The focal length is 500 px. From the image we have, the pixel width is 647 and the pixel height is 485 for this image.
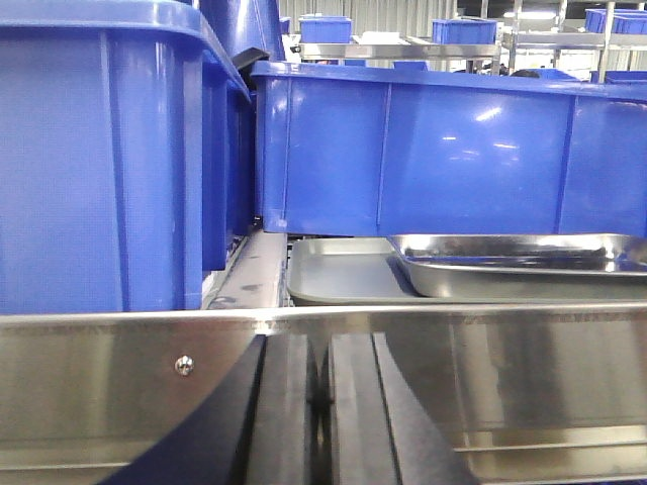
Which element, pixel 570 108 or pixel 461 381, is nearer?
pixel 461 381

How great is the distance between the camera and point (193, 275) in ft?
0.95

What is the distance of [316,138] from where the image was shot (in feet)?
1.67

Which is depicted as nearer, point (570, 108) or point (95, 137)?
point (95, 137)

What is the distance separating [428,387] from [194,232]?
0.498ft

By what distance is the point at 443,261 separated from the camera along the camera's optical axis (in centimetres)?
48.7

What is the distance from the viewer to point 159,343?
0.24m

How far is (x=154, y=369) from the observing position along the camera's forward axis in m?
0.23

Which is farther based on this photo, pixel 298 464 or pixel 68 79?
pixel 68 79

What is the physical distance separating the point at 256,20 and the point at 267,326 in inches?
22.26

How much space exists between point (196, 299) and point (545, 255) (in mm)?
370

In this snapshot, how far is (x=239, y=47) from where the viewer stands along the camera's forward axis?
68.9 cm

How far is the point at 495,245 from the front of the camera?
50.2 cm

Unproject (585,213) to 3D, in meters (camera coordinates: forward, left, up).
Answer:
(0.550, -0.298, 0.008)

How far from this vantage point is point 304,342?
0.10m

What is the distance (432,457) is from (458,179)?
0.48m

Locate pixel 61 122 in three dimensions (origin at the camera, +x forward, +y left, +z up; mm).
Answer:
(249, 124, 49)

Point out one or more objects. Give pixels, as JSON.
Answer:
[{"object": "shinier silver tray", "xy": [516, 265]}, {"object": "flat grey tray", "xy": [339, 276]}]
